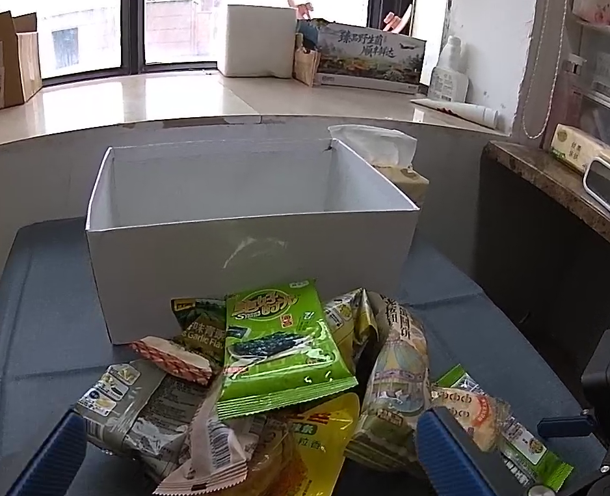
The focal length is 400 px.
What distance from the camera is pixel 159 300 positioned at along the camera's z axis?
31.6cm

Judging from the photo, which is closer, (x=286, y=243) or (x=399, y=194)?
(x=286, y=243)

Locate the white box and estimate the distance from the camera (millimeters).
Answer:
(249,235), 311 millimeters

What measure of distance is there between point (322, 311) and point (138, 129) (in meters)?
0.384

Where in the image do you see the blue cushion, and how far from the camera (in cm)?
(53, 312), 34.5 cm

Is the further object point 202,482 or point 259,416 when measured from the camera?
point 259,416

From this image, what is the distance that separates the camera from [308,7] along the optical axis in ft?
3.026

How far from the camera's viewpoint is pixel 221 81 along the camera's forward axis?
0.819m

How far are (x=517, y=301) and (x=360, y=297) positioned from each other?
104.5 cm

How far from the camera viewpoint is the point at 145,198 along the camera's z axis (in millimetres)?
464

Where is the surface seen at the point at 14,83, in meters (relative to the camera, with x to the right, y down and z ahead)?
(-0.573, -0.363, 0.610)

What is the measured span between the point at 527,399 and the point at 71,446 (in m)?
0.391

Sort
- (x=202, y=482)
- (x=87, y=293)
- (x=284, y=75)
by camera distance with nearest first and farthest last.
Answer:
1. (x=202, y=482)
2. (x=87, y=293)
3. (x=284, y=75)

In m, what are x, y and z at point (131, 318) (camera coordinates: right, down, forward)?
(-0.149, 0.059, 0.316)

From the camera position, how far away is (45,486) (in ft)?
0.222

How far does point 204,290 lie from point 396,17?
2.984 ft

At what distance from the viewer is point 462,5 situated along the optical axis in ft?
2.599

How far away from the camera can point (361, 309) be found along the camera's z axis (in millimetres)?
305

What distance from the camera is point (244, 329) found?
27.0 centimetres
